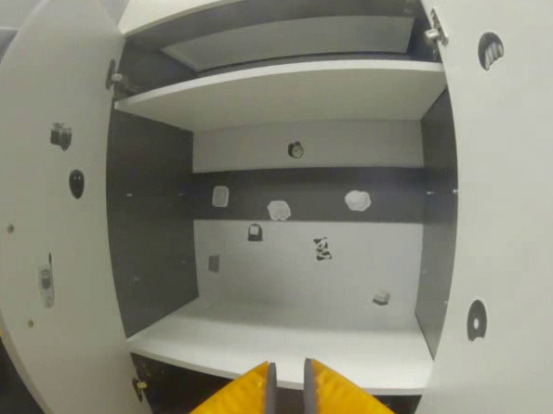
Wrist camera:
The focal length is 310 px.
farther from camera (the spot at pixel (354, 303) vs the spot at pixel (420, 364)): spot at pixel (354, 303)
depth of the spot at pixel (515, 181) (cm): 11.5
the spot at pixel (497, 342) observed depth (cm): 11.1
larger camera distance the spot at pixel (231, 325) or the spot at pixel (49, 265): spot at pixel (231, 325)
depth to the spot at pixel (56, 117) (cm): 24.9
real distance the spot at pixel (231, 325) to the spot at pixel (515, 181) (cm): 40.9
